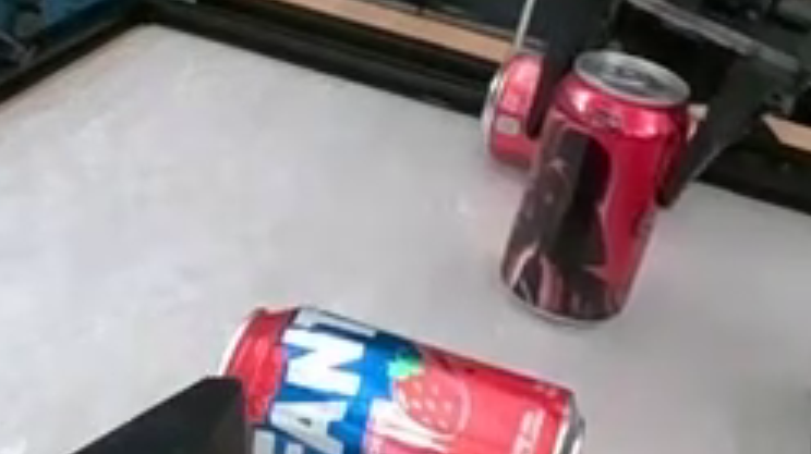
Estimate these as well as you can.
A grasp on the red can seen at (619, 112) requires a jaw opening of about 5.7 centimeters.
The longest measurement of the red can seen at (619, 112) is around 12.8 centimeters.
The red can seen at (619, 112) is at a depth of 46.3 centimeters.
